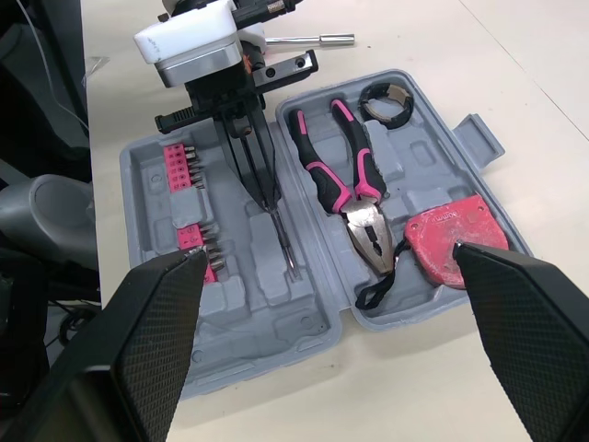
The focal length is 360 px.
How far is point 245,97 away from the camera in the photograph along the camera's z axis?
22.5 centimetres

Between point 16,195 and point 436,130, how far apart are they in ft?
1.303

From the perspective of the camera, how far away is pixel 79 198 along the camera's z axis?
0.399m

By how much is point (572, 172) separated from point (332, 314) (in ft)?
0.718

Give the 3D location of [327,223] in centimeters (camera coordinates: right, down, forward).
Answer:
(2.1, 0.0, 24.5)

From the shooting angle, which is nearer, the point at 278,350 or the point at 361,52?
the point at 278,350

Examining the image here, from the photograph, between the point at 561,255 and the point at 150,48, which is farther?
the point at 561,255

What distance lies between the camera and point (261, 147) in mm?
244

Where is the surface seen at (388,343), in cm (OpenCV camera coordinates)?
(5.7, 7.3, 22.2)

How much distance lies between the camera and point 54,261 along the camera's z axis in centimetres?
38.1

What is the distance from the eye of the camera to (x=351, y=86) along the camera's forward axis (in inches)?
11.98

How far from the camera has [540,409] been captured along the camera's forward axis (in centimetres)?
6.8

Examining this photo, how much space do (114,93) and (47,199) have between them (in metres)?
0.130

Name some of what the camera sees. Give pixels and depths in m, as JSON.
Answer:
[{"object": "black tape roll", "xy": [386, 100], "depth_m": 0.310}, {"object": "loose metal bit shaft", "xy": [313, 39], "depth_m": 0.360}]

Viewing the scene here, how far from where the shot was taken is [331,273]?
0.233 meters

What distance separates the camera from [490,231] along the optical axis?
0.747 feet

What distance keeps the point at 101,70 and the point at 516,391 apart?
43.2cm

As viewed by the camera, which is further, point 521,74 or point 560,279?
point 521,74
